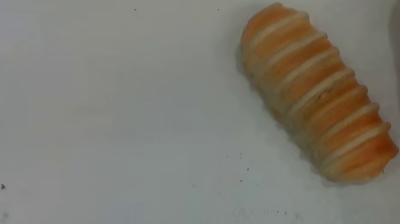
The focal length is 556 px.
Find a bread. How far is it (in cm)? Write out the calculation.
Position in the image: (319, 104)
Opposite edges: (256, 15), (375, 176)
Size in pixels = sqrt((375 - 256)^2 + (176 - 15)^2) = 200 px
Physical size: about 14.5 cm
Distance from the camera = focal length * physical size / size in pixels = 556 * 14.5 / 200 = 40.3 cm
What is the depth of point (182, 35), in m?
0.428
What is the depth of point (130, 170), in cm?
40.1
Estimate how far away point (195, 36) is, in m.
0.429
